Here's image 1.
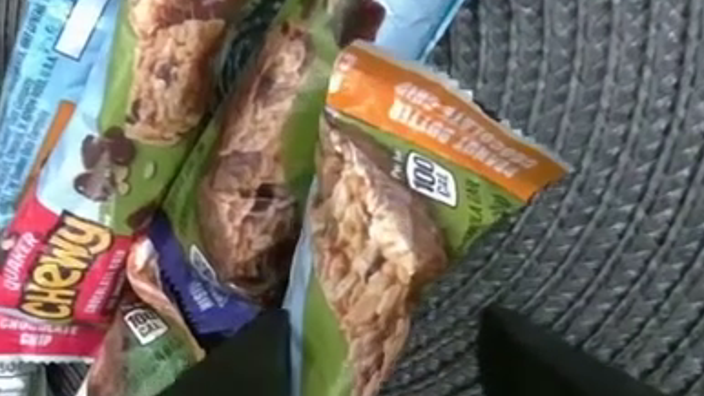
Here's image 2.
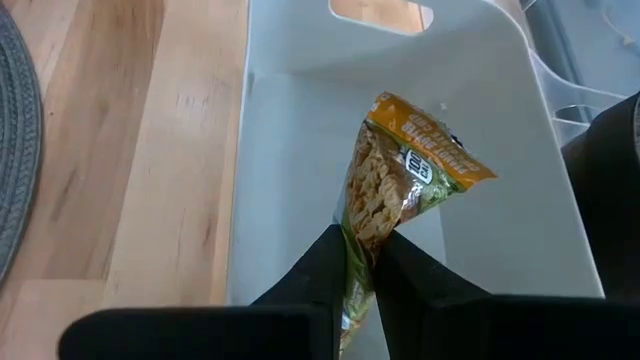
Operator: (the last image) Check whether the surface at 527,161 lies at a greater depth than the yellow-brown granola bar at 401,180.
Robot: Yep
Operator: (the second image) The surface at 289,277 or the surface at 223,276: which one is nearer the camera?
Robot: The surface at 289,277
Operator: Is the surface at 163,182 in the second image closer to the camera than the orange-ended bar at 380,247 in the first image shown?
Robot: Nope
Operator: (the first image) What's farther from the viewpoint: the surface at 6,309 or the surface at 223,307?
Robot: The surface at 6,309
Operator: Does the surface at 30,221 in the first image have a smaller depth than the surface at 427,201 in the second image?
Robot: Nope
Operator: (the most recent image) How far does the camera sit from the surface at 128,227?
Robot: 0.151 m
